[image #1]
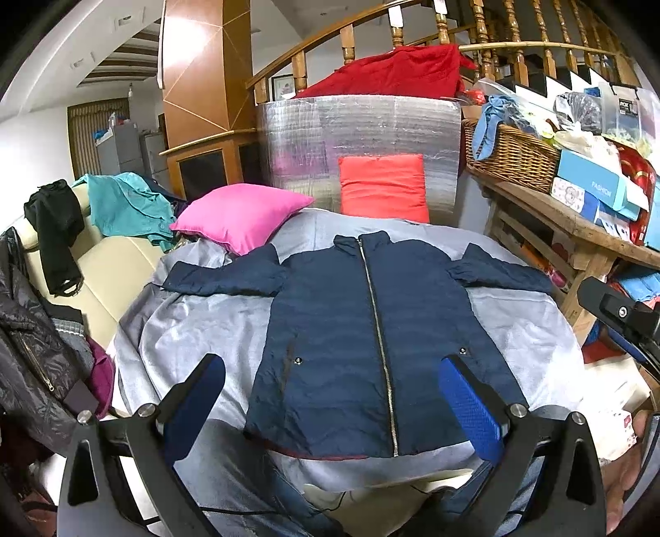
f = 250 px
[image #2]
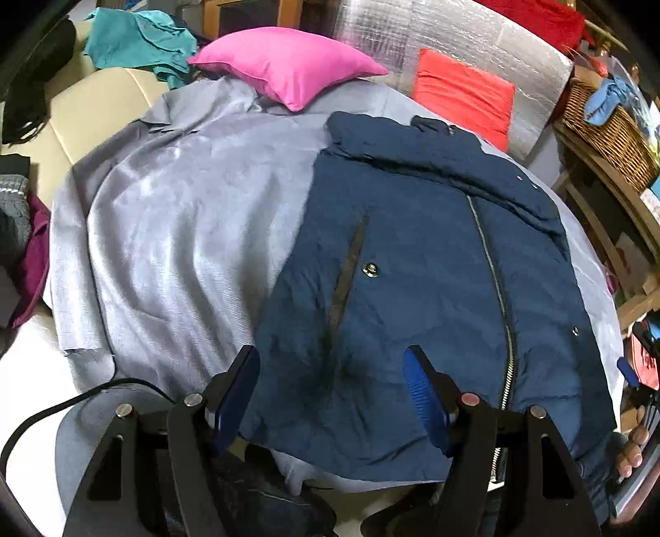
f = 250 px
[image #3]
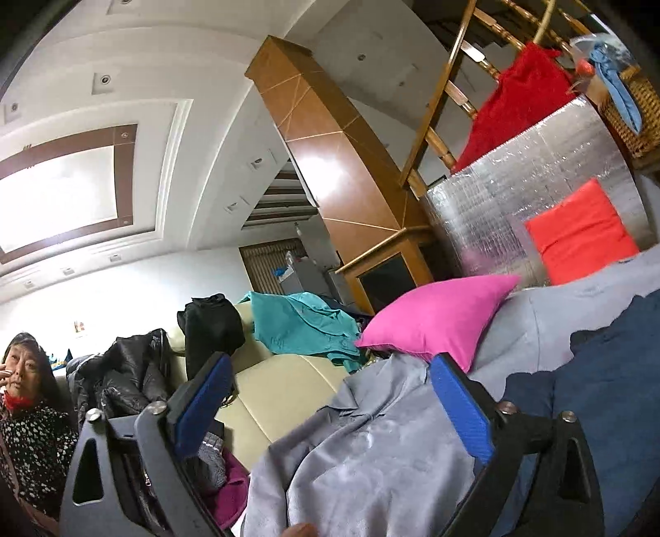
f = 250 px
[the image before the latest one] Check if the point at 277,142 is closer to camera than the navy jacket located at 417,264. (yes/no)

no

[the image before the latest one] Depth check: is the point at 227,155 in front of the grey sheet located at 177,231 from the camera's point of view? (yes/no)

no

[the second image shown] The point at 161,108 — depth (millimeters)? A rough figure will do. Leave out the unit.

370

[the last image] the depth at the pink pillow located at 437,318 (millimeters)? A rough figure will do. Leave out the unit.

553

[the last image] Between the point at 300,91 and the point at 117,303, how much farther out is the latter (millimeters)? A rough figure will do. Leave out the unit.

1642

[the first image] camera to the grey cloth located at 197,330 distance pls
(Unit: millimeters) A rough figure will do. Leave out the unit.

538

